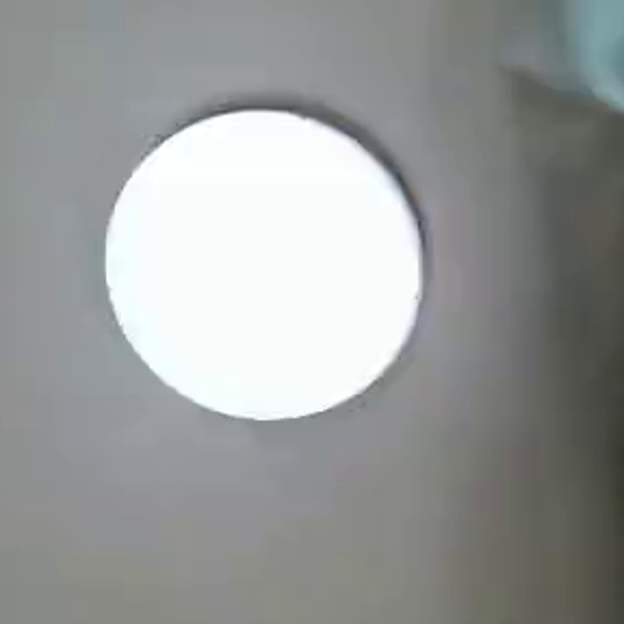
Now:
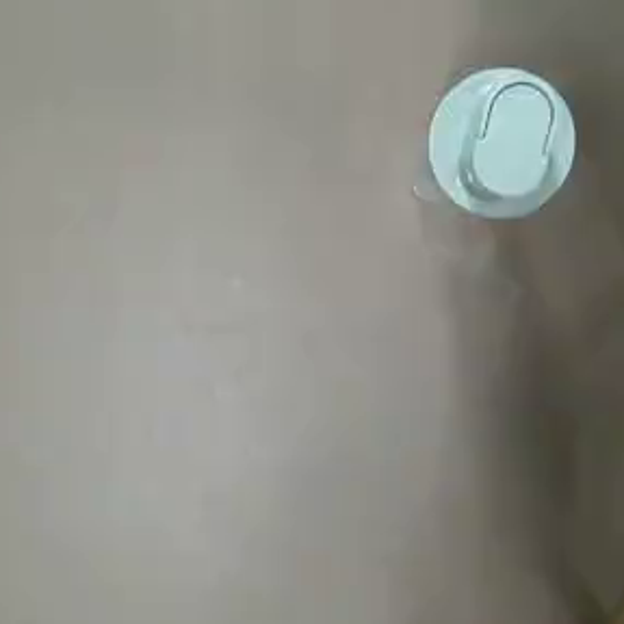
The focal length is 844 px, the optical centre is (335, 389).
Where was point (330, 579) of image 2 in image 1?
[394, 509]
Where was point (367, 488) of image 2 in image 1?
[437, 412]
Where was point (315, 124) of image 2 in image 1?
out of view
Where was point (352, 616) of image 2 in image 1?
[418, 547]
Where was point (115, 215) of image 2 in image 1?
[137, 97]
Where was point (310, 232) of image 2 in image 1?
[374, 115]
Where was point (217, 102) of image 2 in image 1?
out of view
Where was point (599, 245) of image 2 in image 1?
out of view
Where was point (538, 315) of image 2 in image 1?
out of view
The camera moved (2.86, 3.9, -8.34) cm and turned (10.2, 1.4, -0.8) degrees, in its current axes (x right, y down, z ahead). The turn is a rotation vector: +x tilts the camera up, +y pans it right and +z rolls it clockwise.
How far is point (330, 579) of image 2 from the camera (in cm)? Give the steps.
Same point in image 1: (394, 509)
Lens distortion: small
With the camera's turn undone = (394, 509) rotated by (-10.2, -1.4, 0.8) degrees = (373, 668)
Shift in y = 668 − 579 = 89 px
Pixels from centre = 668 − 389 = 279 px
Depth = (focal length × move down − pixels from centre × move ahead) ÷ shift = (844 × 3.9 − 279 × (-8.34)) ÷ 89 = (3291.6 − (-2326.86)) ÷ 89 = 5618.46 ÷ 89 = 63.1 cm
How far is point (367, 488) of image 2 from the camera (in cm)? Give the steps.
Same point in image 1: (437, 412)
Lens distortion: small
With the camera's turn undone = (437, 412) rotated by (-10.2, -1.4, 0.8) degrees = (417, 566)
Shift in y = 566 − 488 = 78 px
Pixels from centre = 566 − 389 = 177 px
Depth = (focal length × move down − pixels from centre × move ahead) ÷ shift = (844 × 3.9 − 177 × (-8.34)) ÷ 78 = (3291.6 − (-1476.18)) ÷ 78 = 4767.78 ÷ 78 = 61.1 cm
